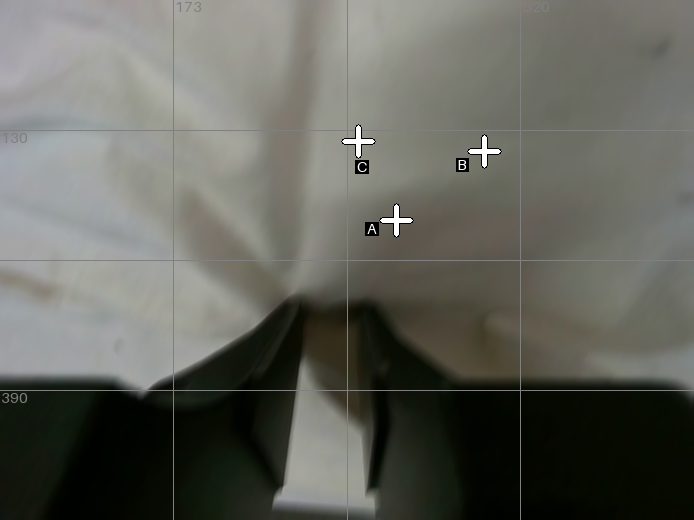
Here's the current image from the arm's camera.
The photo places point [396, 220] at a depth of 12.6 centimetres.
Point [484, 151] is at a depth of 11.1 centimetres.
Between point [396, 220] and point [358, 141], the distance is 2.5 centimetres.
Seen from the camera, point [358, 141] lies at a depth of 11.9 centimetres.
